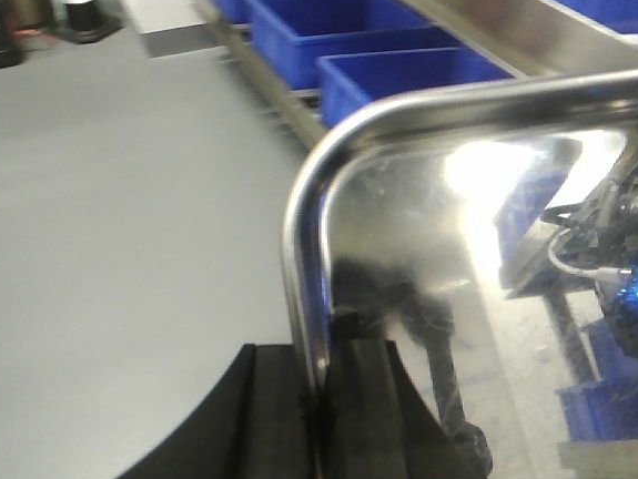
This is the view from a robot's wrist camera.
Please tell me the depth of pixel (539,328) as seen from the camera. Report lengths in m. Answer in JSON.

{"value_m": 0.186}

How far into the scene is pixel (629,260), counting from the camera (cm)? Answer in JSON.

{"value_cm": 21.9}

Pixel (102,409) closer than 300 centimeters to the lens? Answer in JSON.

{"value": true}

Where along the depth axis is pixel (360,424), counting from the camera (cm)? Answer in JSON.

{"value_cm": 9.8}

